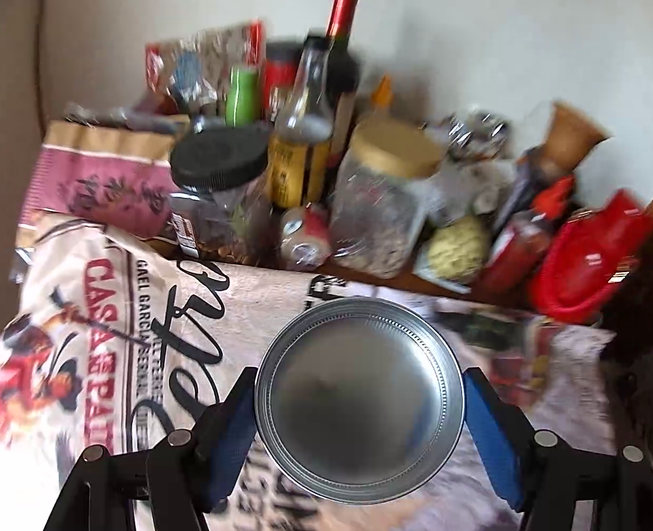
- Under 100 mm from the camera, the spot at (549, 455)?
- Yep.
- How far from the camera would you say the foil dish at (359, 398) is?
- Somewhere near 104 mm.
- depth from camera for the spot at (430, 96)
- I'd estimate 475 mm.
